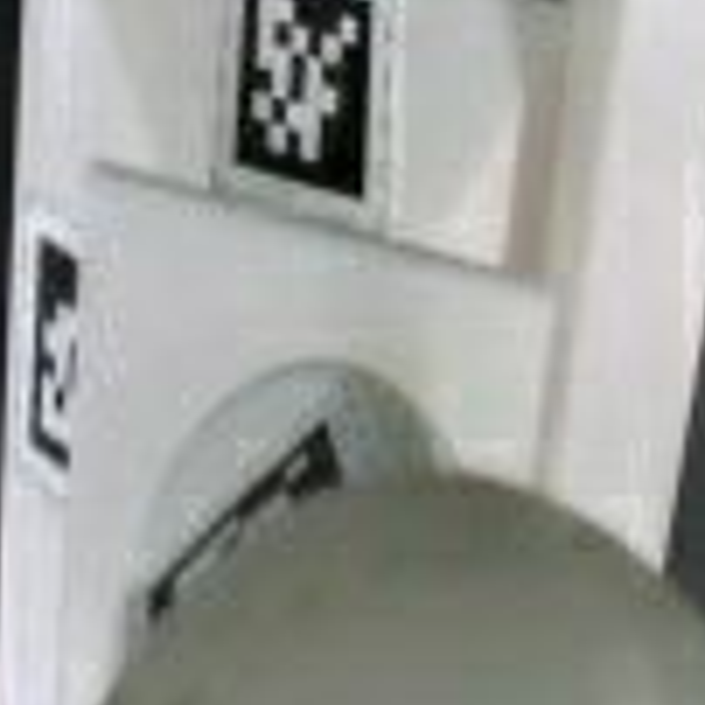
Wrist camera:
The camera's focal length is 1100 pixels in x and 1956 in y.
Relative to the camera, the spot at pixel column 275, row 408 sits at a depth of 0.121 meters.
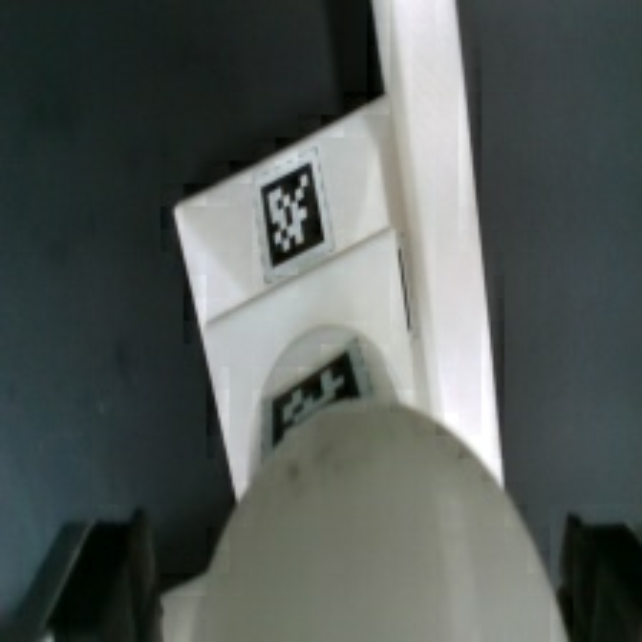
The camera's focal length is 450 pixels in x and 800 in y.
Relative to the camera, the spot at pixel column 216, row 600 sits at a depth of 0.063 meters.
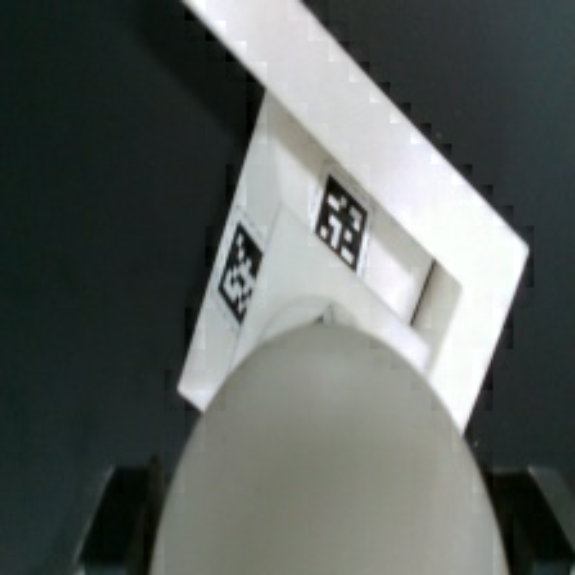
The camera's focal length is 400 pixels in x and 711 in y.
Relative to the camera, the spot at pixel column 345, row 155 sits at a depth of 0.156 meters.
